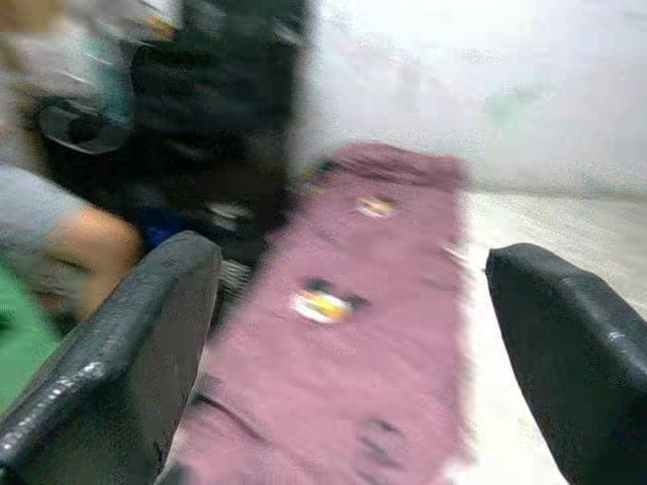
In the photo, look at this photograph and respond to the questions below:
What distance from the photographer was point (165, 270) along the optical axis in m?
0.075

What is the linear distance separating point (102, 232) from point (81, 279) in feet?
0.441

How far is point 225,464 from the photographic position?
19.43 inches

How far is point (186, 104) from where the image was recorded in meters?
1.029

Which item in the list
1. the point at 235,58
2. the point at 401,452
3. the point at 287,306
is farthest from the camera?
the point at 235,58

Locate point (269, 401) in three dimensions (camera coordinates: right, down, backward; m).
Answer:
(-0.077, 0.234, -0.580)

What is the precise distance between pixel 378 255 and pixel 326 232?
0.164 m

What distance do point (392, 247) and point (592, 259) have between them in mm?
467

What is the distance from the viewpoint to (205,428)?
1.786 feet

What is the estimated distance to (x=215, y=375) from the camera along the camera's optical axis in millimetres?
633

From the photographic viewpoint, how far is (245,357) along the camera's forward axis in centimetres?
66.5

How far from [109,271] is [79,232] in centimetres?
11.2

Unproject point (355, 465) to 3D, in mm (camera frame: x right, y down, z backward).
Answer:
(37, 271, -484)

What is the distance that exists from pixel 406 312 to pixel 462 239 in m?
0.359

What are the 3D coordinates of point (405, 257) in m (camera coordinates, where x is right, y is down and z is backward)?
(0.186, 0.046, -0.929)

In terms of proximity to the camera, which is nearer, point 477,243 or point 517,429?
point 517,429

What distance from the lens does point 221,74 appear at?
3.246 ft

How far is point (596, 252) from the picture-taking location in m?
0.984

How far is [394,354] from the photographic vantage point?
65.9 centimetres

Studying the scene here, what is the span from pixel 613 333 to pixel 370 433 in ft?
1.706

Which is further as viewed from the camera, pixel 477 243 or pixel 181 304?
pixel 477 243

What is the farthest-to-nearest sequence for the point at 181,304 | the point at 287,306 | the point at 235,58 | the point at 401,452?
the point at 235,58, the point at 287,306, the point at 401,452, the point at 181,304

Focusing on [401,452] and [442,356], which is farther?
[442,356]
